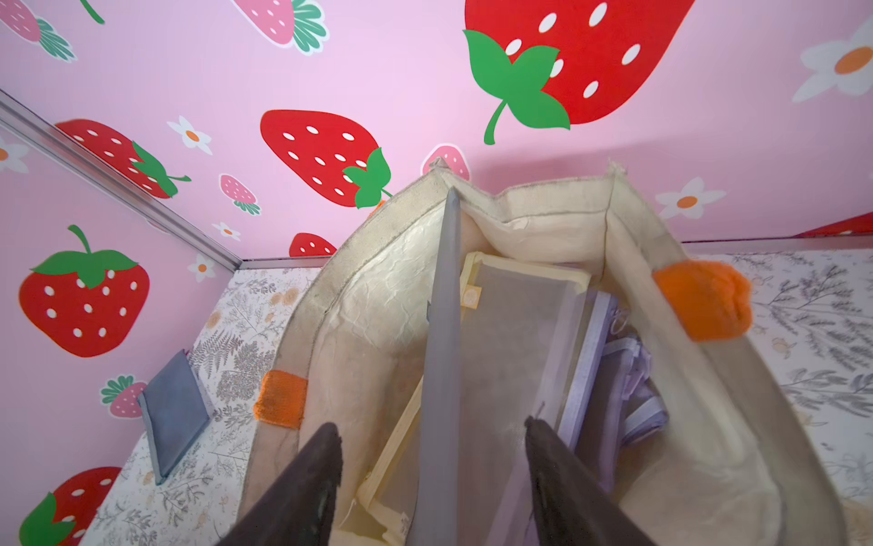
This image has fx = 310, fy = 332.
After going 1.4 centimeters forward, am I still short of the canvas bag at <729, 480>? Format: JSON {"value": true}
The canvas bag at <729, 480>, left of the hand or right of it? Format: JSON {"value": "right"}
